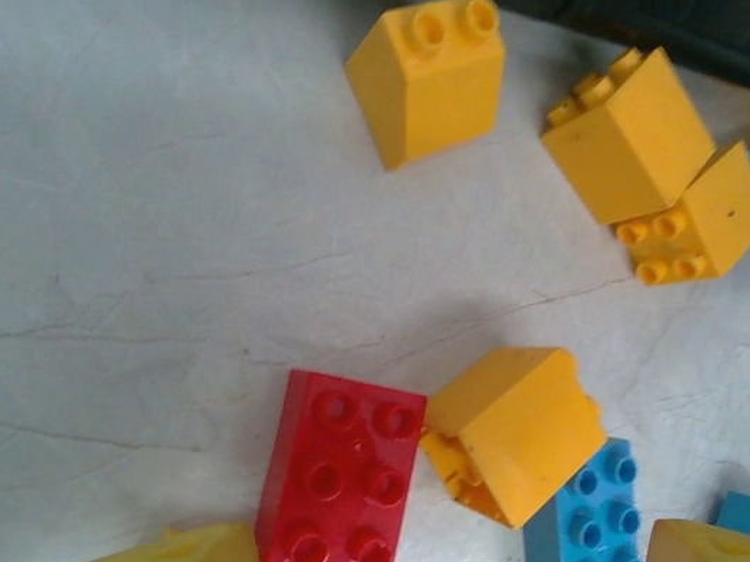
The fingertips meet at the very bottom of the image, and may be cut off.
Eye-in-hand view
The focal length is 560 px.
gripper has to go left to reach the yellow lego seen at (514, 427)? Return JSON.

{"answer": false}

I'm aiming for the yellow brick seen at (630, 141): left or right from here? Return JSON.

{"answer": "right"}

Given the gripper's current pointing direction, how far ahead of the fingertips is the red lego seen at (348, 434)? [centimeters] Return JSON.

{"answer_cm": 4.2}

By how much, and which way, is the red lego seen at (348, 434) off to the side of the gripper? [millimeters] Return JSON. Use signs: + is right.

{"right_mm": -24}

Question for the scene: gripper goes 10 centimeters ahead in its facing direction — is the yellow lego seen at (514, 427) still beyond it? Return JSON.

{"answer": false}

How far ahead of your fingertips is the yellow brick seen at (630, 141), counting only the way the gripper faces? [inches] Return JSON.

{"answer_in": 4.1}

